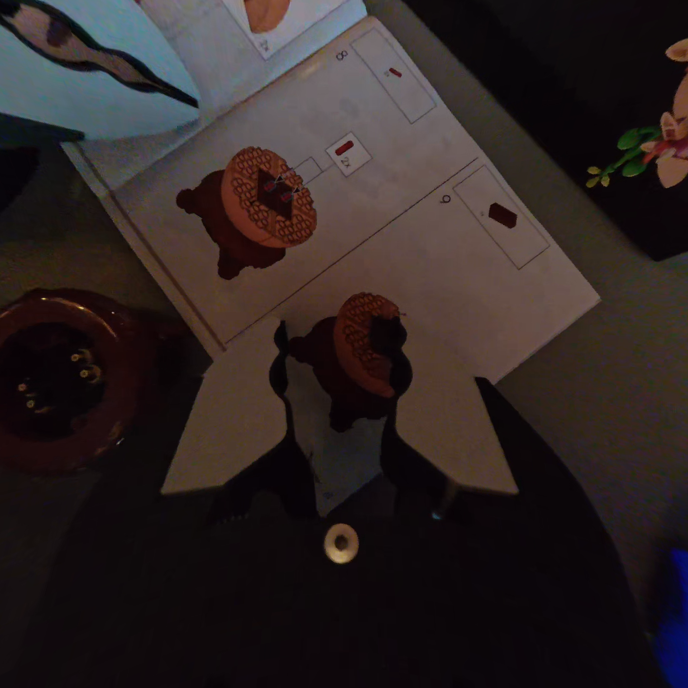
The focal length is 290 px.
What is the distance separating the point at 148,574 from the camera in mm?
46

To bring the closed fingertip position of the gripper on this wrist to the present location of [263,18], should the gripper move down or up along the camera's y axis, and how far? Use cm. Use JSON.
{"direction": "up", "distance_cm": 16.5}

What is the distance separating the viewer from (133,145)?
0.151m

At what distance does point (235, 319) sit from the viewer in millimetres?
146

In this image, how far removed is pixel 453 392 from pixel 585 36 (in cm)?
15.1

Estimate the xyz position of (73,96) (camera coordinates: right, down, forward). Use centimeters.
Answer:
(-10.7, -9.8, 11.5)

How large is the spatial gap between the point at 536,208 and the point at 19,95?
0.738 ft

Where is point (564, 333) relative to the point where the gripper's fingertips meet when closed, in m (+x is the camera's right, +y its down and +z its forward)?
(0.112, 0.005, 0.002)

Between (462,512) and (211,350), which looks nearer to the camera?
(462,512)

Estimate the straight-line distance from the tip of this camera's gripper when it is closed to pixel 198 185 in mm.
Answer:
105

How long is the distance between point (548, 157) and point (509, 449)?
166 millimetres

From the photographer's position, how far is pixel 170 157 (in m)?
0.151

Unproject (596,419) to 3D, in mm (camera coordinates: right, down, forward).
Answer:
(124, 37, 142)

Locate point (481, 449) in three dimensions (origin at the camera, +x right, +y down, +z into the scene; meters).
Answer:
(0.033, 0.025, 0.069)

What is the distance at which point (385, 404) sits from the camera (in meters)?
0.142

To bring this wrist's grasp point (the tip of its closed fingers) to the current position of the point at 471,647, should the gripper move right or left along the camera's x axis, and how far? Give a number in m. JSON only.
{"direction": "right", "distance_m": 0.018}

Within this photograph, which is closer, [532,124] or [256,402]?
[256,402]

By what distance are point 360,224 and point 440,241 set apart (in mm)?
43

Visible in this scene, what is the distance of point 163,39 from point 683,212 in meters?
0.237

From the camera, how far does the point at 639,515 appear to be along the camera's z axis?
0.451 ft

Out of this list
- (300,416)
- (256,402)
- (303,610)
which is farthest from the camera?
(300,416)

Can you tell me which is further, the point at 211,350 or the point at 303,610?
the point at 211,350

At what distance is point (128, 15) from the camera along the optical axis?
114 millimetres

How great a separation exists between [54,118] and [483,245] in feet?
0.637

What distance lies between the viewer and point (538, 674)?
3.7cm

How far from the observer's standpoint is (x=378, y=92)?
15.6 cm

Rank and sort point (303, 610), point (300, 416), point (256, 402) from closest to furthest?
point (303, 610)
point (256, 402)
point (300, 416)
